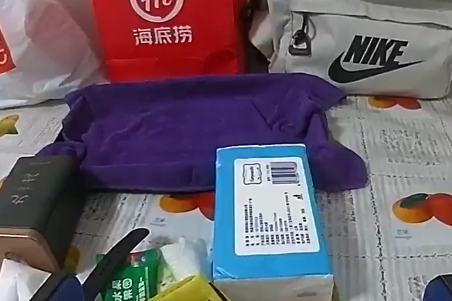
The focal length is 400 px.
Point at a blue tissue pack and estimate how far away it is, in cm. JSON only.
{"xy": [272, 262], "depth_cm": 28.5}
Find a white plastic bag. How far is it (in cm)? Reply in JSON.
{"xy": [26, 51], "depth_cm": 52.2}
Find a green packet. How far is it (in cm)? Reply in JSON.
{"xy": [134, 286], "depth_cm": 29.6}
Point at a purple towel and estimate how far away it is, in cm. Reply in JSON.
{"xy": [134, 136], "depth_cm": 51.4}
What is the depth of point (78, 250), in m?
0.369
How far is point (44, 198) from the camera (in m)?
0.339
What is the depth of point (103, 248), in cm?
37.1
